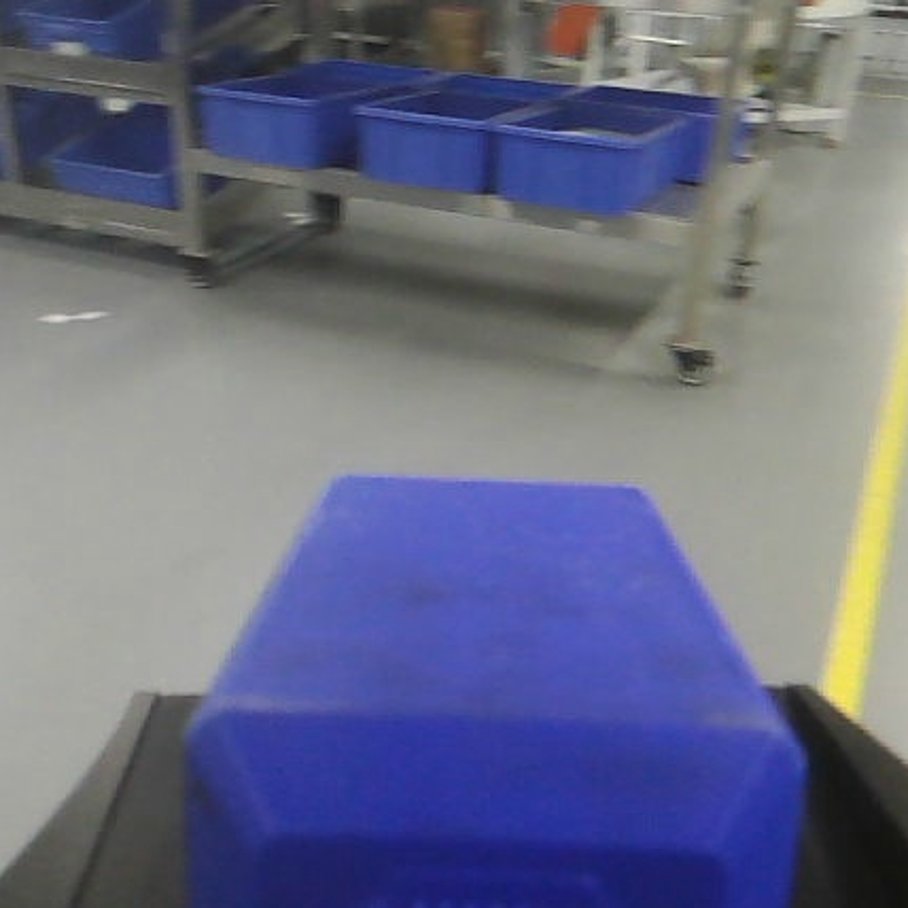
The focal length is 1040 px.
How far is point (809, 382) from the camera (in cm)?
251.9
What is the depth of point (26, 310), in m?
2.741
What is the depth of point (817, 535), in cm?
196.0
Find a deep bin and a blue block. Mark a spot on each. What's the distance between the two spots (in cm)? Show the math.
Deep bin: pixel (291, 117), depth ≈ 253.8 cm
Blue block: pixel (495, 773), depth ≈ 7.5 cm
Gap in the image plane ≈ 98.8 cm
Depth gap = 253.8 - 7.5 = 246.3 cm
Distance = √(gap in the image plane² + depth gap²) = √(98.8² + 246.3²) = 265.4 cm
